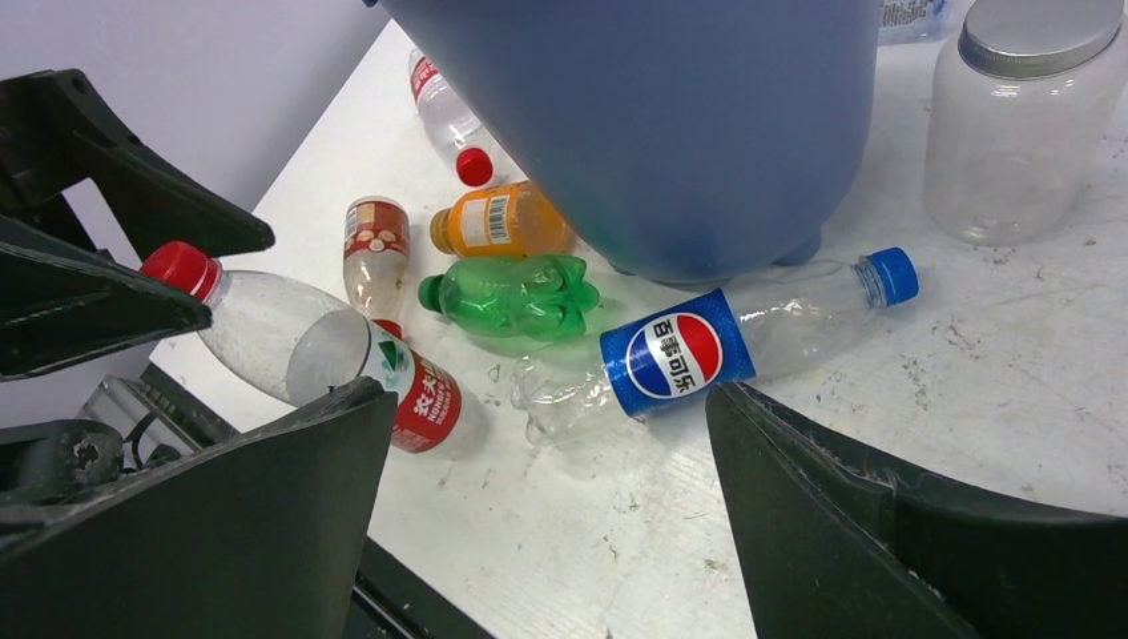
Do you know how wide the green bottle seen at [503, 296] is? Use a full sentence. To fit around the green bottle seen at [503, 296], the fingers should spread 2.2 inches.
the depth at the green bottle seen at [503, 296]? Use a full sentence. The green bottle seen at [503, 296] appears at a camera distance of 15.6 inches.
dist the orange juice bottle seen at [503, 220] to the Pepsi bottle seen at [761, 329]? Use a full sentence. The estimated distance from the Pepsi bottle seen at [761, 329] to the orange juice bottle seen at [503, 220] is 7.8 inches.
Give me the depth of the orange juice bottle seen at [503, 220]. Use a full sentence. Measured from the camera, the orange juice bottle seen at [503, 220] is 16.4 inches away.
